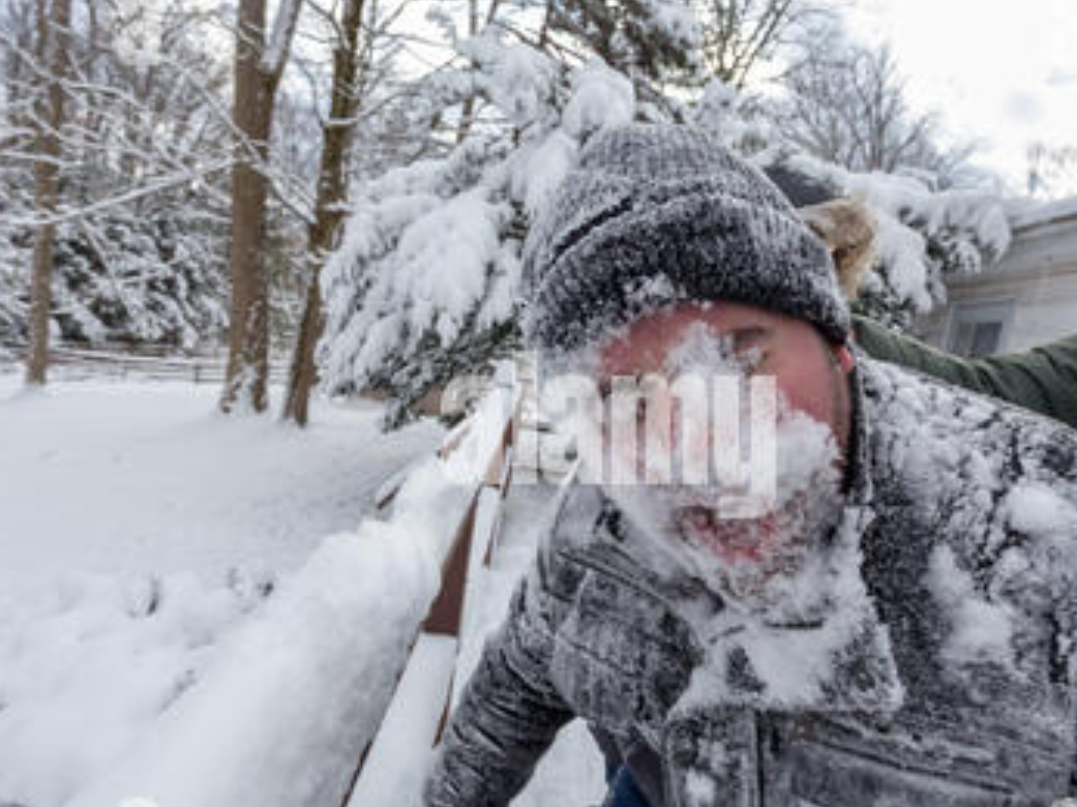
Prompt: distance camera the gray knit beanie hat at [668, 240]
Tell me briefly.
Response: Looks like 541 mm.

